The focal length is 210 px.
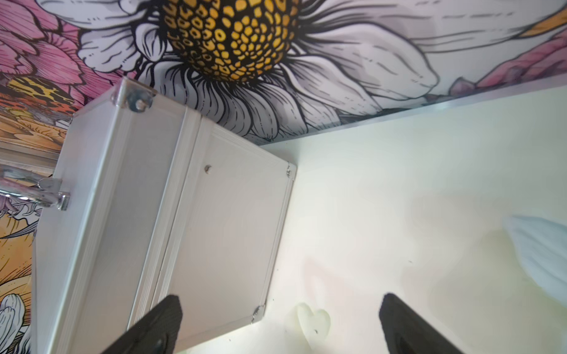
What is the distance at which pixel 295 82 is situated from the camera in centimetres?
18.3

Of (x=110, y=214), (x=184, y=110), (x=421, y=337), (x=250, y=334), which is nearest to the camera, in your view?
(x=421, y=337)

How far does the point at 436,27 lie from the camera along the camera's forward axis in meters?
0.13

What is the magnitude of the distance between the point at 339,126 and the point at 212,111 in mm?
140

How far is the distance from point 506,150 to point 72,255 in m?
0.26

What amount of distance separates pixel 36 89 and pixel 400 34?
0.36 meters

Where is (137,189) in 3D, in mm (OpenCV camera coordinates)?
(-85, 7, 119)

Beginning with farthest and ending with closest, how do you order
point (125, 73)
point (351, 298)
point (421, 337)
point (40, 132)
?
point (40, 132) > point (125, 73) > point (351, 298) > point (421, 337)

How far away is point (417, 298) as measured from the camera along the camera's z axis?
14.1cm

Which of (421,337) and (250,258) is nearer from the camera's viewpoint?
(421,337)

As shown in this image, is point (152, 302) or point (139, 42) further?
point (139, 42)

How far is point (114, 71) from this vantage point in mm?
187

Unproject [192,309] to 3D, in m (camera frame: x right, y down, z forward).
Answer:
(-0.069, 0.093, 0.152)

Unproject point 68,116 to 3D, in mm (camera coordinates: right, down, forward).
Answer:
(-298, -79, 283)

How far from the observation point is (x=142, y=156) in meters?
0.12

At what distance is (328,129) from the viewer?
229 mm

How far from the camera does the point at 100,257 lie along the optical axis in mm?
108

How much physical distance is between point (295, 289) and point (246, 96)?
182 mm

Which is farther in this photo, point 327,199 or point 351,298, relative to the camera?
point 327,199

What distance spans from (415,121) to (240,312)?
22.0 centimetres

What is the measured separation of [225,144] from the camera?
17.1 centimetres

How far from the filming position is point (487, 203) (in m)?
0.13

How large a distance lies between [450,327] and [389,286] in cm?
3.7
